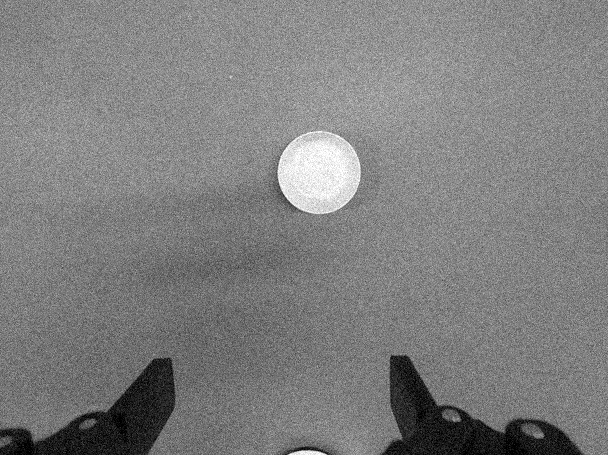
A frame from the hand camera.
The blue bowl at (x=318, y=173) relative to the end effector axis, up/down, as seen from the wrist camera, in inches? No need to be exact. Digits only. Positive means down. -4
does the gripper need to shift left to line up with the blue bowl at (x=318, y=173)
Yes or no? No
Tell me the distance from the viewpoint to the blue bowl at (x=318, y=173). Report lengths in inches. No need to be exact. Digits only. 22
